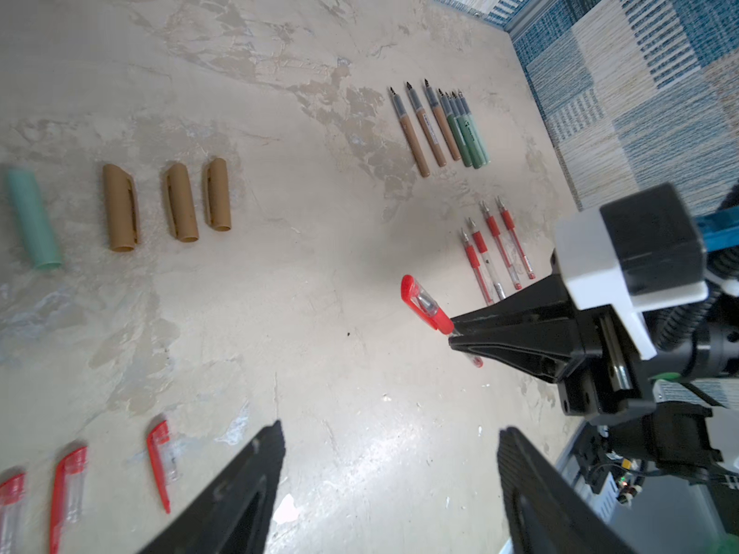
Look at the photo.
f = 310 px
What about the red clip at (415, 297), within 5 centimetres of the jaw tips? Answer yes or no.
No

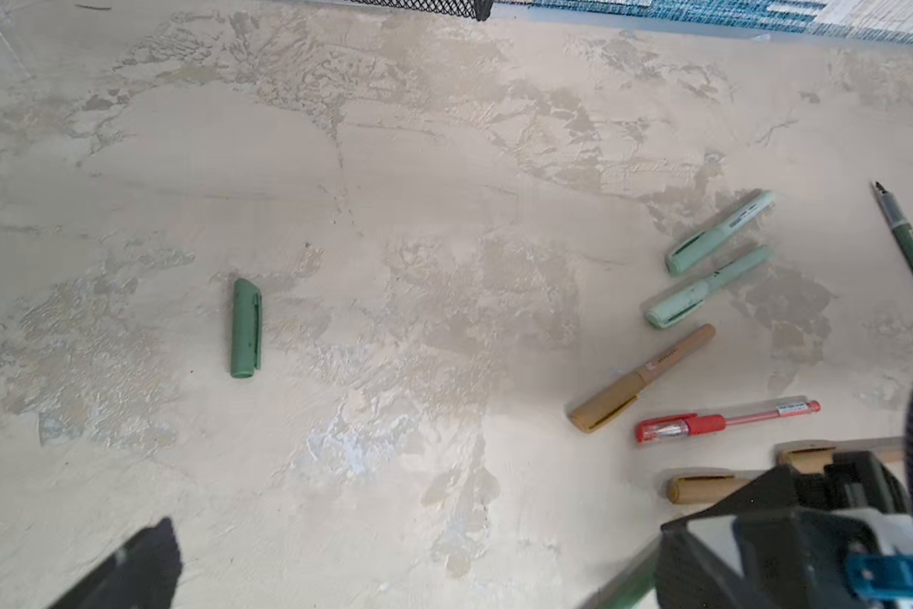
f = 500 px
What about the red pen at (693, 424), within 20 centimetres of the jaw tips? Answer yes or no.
No

